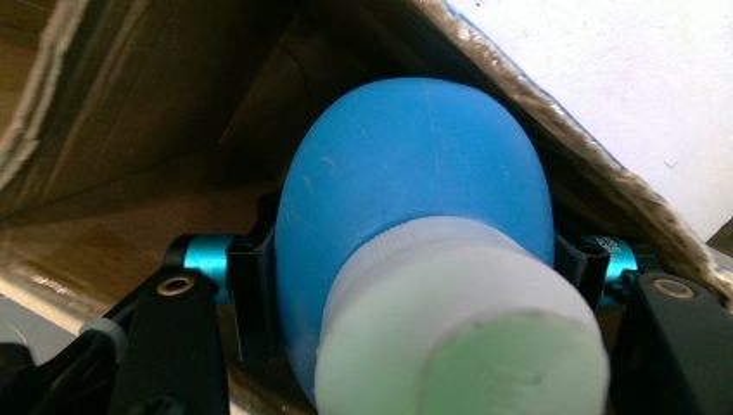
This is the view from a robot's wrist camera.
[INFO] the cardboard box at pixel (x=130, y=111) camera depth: 10.5 centimeters
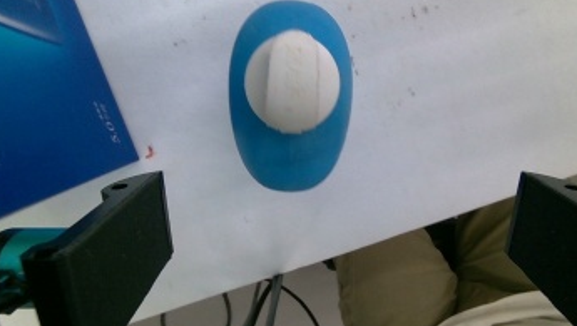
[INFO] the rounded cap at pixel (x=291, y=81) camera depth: 11.7 centimeters
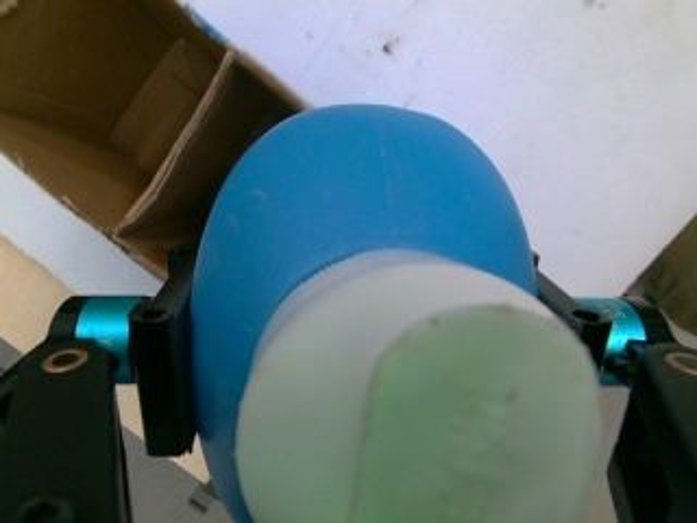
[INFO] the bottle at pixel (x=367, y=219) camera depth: 7.9 centimeters
